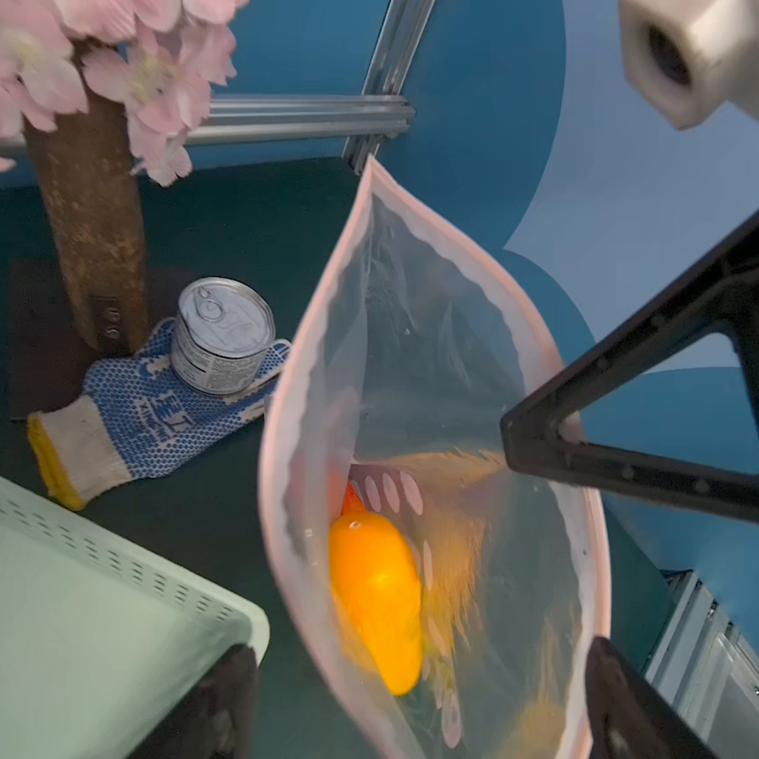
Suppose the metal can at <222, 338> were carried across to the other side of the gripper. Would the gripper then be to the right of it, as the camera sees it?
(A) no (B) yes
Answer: A
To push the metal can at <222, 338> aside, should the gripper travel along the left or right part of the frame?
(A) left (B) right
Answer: A
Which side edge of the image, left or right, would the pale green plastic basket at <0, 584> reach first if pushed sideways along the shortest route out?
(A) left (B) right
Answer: A
